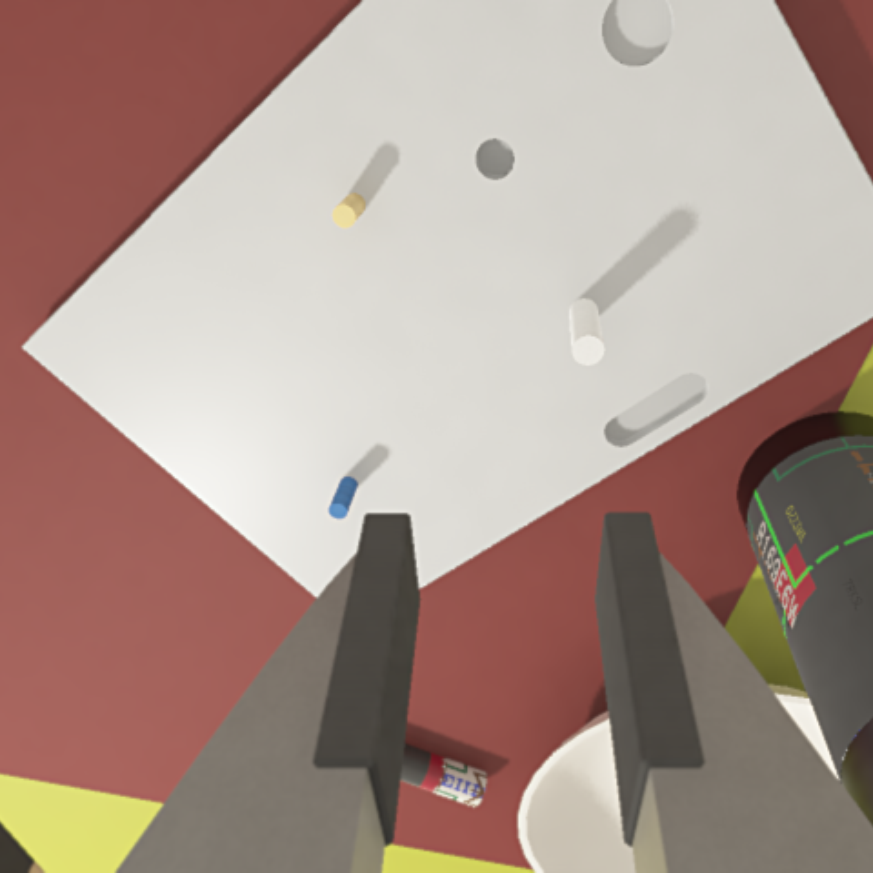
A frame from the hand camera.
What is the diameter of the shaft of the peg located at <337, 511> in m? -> 0.006 meters
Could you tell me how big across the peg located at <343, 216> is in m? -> 0.006 meters
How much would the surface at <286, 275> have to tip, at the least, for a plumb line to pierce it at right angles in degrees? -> 0°
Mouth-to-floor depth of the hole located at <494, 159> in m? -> 0.006 meters
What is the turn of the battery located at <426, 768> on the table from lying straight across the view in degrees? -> 24°
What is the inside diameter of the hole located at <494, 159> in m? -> 0.010 meters
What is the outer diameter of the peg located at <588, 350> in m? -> 0.008 meters
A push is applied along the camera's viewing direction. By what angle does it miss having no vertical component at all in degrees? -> 58°
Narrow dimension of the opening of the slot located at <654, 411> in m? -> 0.011 meters
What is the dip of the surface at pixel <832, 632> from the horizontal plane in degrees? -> 90°
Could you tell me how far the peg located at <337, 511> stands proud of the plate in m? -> 0.015 meters
